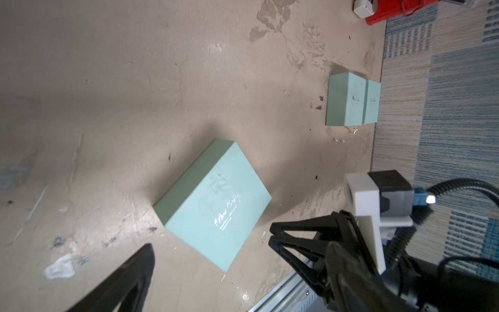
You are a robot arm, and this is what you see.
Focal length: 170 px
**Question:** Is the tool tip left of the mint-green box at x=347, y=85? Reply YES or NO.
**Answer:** YES

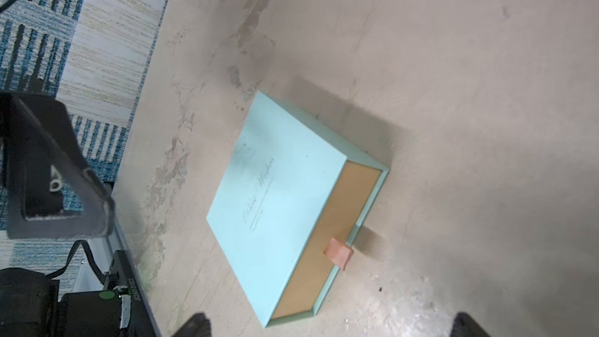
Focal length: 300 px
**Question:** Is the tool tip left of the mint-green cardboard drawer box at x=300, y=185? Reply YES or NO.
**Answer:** NO

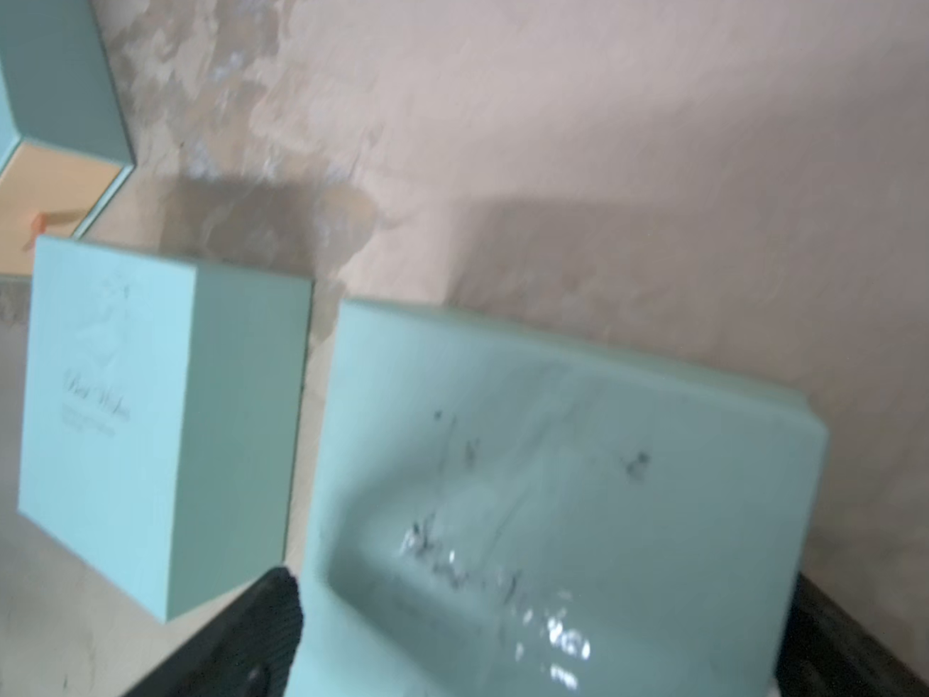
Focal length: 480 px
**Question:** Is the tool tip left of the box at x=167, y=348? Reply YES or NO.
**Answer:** NO

